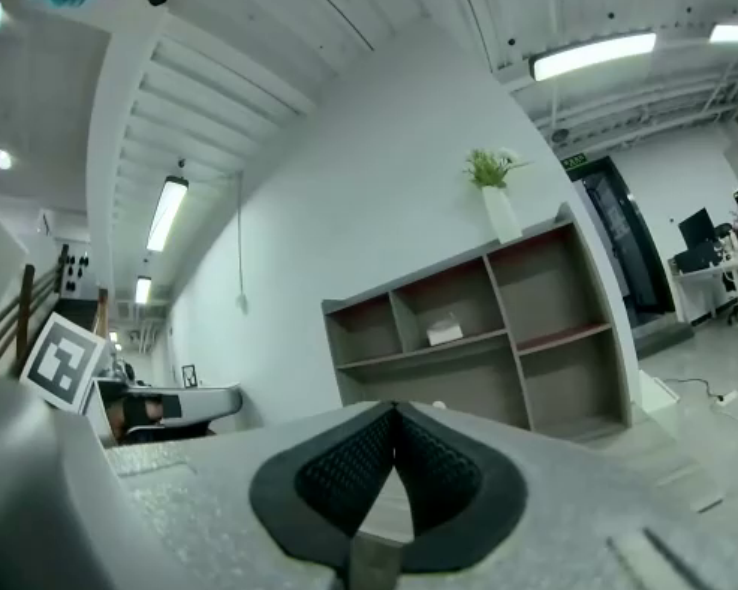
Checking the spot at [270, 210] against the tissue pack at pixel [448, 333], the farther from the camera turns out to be the spot at [270, 210].
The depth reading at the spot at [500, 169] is 0.525 m.
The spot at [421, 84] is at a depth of 0.830 m.
